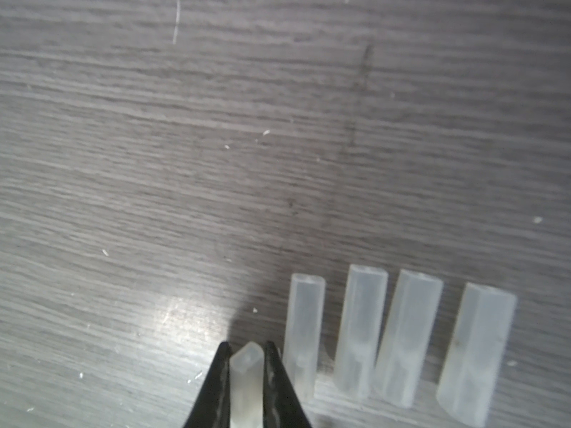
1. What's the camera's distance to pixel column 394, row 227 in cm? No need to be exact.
Roughly 9 centimetres from the viewpoint.
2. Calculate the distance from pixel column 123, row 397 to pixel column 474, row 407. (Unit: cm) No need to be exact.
My estimate is 14 centimetres.
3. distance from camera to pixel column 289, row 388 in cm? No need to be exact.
Looks like 7 centimetres.
